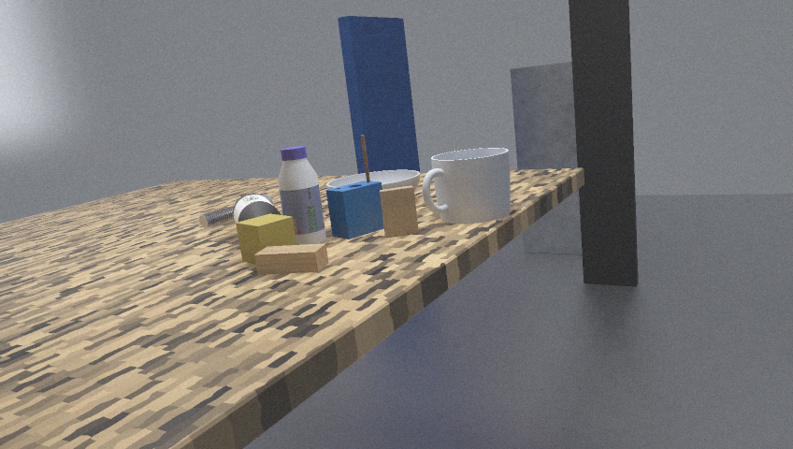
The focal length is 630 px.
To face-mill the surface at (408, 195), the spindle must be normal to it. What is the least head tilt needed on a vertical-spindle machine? Approximately 90 deg
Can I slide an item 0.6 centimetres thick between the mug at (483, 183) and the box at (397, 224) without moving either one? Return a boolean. True
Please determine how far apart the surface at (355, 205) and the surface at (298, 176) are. Approximately 7.8 centimetres
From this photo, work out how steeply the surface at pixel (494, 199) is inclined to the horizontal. Approximately 86 deg
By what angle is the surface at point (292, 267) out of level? Approximately 90 deg
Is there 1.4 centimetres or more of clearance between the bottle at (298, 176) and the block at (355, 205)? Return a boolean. False
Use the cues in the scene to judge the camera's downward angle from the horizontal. Approximately 13 deg
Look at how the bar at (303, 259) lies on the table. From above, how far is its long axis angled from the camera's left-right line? Approximately 14 deg
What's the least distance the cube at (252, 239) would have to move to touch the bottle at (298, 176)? Approximately 2.2 centimetres
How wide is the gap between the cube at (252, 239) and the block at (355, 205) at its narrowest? Approximately 7.4 centimetres
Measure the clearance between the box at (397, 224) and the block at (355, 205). Approximately 3.3 centimetres
